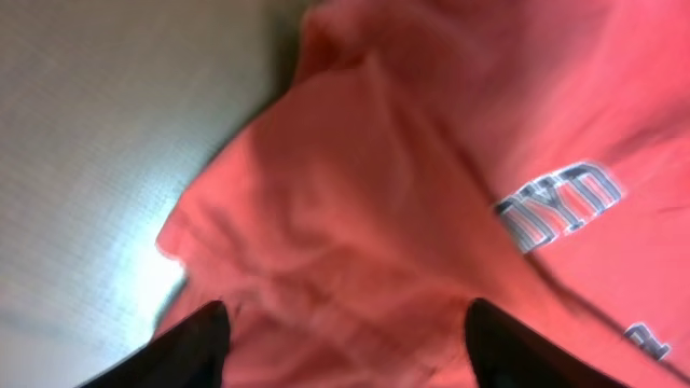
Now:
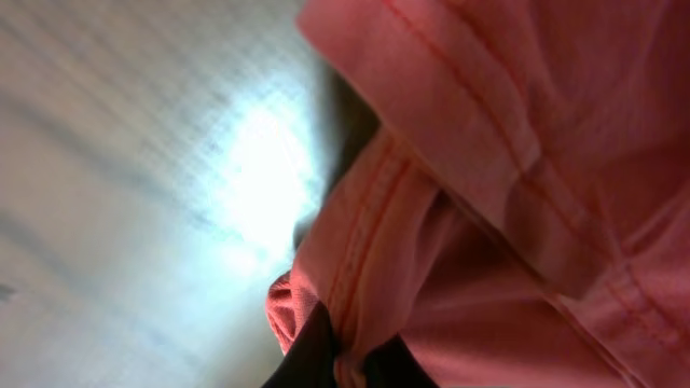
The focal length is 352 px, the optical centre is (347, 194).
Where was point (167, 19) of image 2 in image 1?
[72, 248]
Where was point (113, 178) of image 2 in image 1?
[38, 332]
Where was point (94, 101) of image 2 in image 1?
[27, 292]
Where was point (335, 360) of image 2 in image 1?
on the gripper
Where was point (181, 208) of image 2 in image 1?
[85, 340]
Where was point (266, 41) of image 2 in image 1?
[126, 249]
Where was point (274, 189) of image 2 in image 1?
[142, 317]
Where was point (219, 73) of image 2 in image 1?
[103, 267]
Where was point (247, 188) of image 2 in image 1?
[126, 320]
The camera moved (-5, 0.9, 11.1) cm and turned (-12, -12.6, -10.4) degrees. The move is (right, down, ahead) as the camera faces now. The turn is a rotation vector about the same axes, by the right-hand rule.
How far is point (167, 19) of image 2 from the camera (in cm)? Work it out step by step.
In image 1: (72, 248)
Lens distortion: small
With the camera's turn undone = (72, 248) rotated by (12, 12.6, 10.4) degrees = (181, 134)
Parallax in y = 134 - 19 = 115 px
Pixels from centre = 134 - 194 = -60 px
Depth = (focal length × move down - pixels from centre × move ahead) / parallax = (352 × 0.9 - (-60) × 11.1) / 115 = (316.8 - (-666)) / 115 = 982.8 / 115 = 8.5 cm
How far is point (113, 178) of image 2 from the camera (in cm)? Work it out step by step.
In image 1: (38, 332)
Lens distortion: small
With the camera's turn undone = (38, 332) rotated by (12, 12.6, 10.4) degrees = (153, 199)
Parallax in x = 153 - 113 = 40 px
Pixels from centre = 153 - 347 = -194 px
Depth = (focal length × move right - pixels from centre × move ahead) / parallax = (352 × (-5) - (-194) × 11.1) / 40 = (-1760 - (-2153.4)) / 40 = 393.4 / 40 = 9.8 cm
